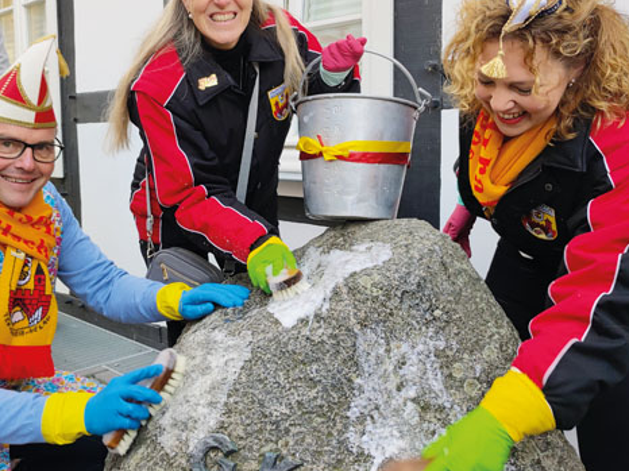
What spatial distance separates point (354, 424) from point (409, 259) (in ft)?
1.26

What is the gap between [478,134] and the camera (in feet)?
5.82

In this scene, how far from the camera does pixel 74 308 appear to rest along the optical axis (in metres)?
5.15

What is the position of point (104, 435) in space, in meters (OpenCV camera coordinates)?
(-0.48, 0.45, 1.48)

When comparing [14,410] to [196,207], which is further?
[196,207]

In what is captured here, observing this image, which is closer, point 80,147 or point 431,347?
point 431,347

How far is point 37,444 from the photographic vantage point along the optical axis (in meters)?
1.87

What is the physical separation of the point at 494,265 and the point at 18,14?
16.9 feet

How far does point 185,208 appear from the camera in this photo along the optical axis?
1.84 metres

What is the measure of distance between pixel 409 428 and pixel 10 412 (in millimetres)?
912

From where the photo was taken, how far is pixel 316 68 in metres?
2.10

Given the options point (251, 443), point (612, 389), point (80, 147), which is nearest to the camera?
point (251, 443)

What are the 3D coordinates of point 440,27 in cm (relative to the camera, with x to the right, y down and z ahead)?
(52, -86, 270)

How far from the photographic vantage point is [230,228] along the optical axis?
5.70 ft

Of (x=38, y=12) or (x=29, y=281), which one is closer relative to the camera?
(x=29, y=281)

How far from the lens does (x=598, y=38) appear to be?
1.49m

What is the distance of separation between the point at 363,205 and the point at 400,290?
33 cm

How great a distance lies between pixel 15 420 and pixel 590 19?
1.61m

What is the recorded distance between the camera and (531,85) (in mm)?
1495

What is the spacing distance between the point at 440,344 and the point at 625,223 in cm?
46

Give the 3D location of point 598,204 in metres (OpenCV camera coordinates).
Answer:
(0.62, -0.07, 1.47)

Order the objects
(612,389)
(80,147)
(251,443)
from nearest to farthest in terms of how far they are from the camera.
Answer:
(251,443) → (612,389) → (80,147)

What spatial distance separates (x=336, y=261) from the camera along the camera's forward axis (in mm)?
1622
